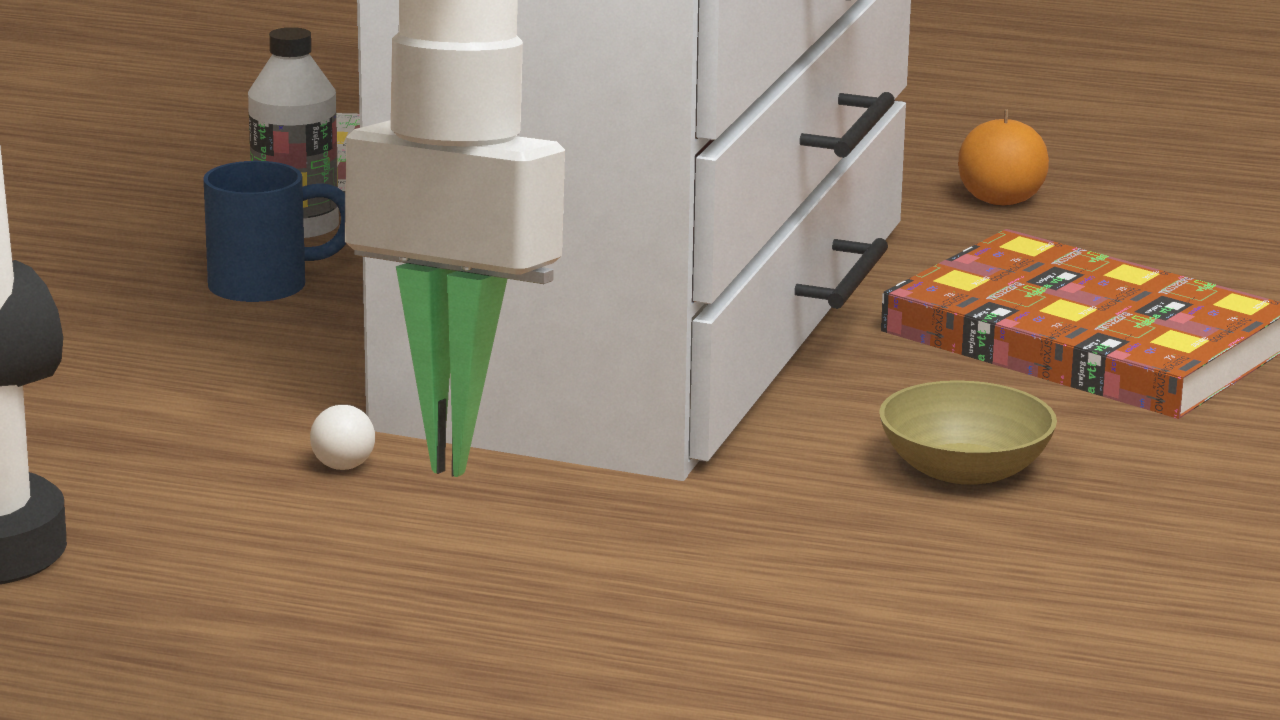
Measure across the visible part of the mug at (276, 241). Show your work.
Physical size: about 10.0 cm
Edge pixels: (273, 162), (279, 298)
Apparent size = sqrt((279 - 273)^2 + (298 - 162)^2) = 136 px
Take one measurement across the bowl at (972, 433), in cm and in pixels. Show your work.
Physical size: about 10.8 cm
Edge pixels: (885, 433), (1053, 433)
Apparent size = 1053 - 885 = 168 px
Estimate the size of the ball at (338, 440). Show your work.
Physical size: about 3.9 cm
Edge pixels: (320, 459), (365, 414)
Apparent size = sqrt((365 - 320)^2 + (459 - 414)^2) = 64 px
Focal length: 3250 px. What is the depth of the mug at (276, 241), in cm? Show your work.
Distance from the camera = focal length * physical size / apparent size = 3250 * 10.0 / 136 = 239.0 cm
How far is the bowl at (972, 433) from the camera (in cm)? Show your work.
Distance from the camera = focal length * physical size / apparent size = 3250 * 10.8 / 168 = 208.9 cm
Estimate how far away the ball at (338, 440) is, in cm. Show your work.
Distance from the camera = focal length * physical size / apparent size = 3250 * 3.9 / 64 = 198.0 cm
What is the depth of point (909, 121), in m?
2.621
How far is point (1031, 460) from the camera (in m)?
1.974
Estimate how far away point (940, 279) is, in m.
2.224
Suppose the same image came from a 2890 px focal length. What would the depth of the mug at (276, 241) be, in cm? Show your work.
Distance from the camera = focal length * physical size / apparent size = 2890 * 10.0 / 136 = 212.5 cm
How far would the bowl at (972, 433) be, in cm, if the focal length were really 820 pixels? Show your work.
Distance from the camera = focal length * physical size / apparent size = 820 * 10.8 / 168 = 52.7 cm
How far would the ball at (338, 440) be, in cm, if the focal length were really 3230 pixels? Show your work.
Distance from the camera = focal length * physical size / apparent size = 3230 * 3.9 / 64 = 196.8 cm
